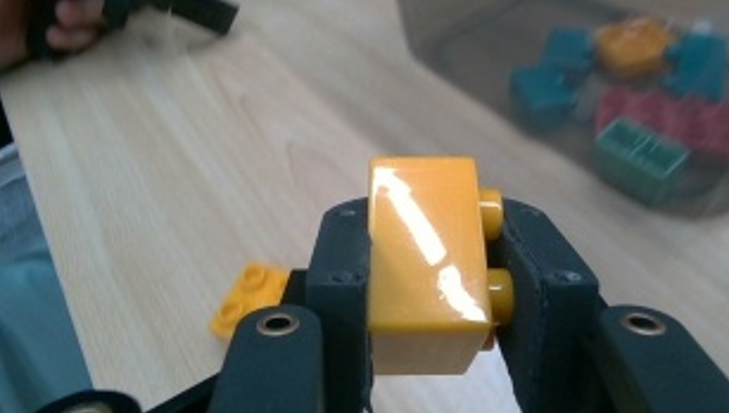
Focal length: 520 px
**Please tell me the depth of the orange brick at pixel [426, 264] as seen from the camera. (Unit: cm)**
approx. 9 cm

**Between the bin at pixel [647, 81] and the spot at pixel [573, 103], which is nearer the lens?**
the bin at pixel [647, 81]

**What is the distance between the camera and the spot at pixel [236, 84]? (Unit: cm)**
approx. 33 cm

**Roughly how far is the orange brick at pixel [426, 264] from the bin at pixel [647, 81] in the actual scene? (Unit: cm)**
approx. 14 cm

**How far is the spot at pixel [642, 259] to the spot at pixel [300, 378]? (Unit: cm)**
approx. 18 cm

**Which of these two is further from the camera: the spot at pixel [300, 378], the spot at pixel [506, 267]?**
the spot at pixel [506, 267]

